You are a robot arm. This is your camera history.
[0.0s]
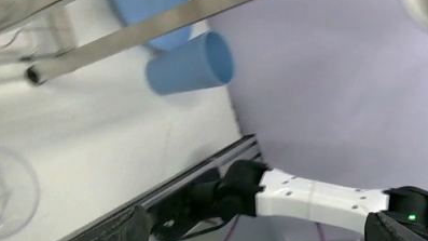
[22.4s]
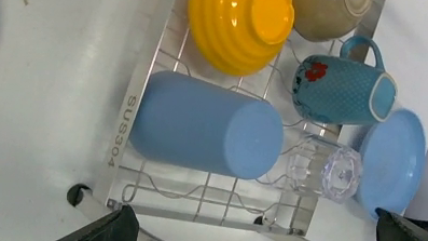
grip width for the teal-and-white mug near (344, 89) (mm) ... 113
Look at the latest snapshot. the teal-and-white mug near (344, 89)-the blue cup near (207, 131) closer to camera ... blue cup
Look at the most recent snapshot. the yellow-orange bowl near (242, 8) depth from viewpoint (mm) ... 387
